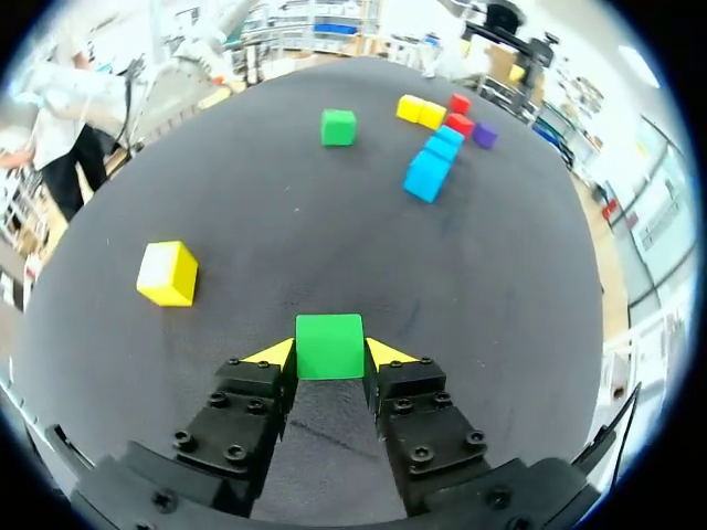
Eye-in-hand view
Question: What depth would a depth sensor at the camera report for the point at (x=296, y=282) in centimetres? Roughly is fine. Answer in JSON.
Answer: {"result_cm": 15}

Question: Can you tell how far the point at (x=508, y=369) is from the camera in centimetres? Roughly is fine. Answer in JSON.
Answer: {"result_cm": 12}

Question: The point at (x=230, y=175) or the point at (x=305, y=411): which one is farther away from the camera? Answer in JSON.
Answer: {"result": "point at (x=230, y=175)"}

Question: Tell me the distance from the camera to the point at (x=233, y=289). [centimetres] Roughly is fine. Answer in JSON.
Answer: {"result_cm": 14}

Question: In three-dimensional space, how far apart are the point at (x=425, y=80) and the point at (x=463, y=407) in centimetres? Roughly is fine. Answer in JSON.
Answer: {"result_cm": 66}

